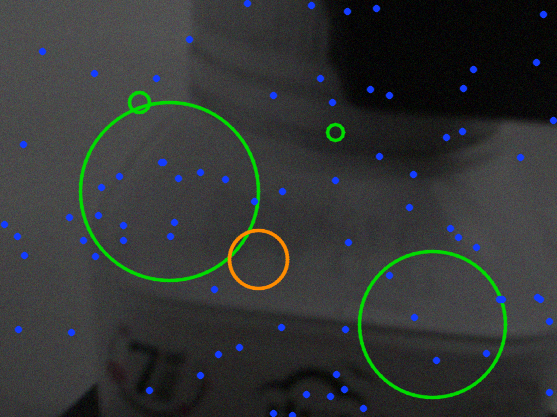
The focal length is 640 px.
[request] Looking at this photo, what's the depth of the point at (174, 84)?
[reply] The point at (174, 84) sits about 13 inches away.
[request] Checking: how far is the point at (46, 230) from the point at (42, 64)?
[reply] 6 inches or so.
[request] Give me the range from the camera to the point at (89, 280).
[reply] Close to 8 inches.
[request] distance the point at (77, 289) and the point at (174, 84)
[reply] Somewhere around 6 inches.
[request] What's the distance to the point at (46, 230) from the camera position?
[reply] Its depth is about 9 inches.
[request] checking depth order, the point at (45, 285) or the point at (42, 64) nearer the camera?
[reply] The point at (45, 285) is closer.
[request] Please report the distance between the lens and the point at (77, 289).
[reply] 8 inches from the camera.
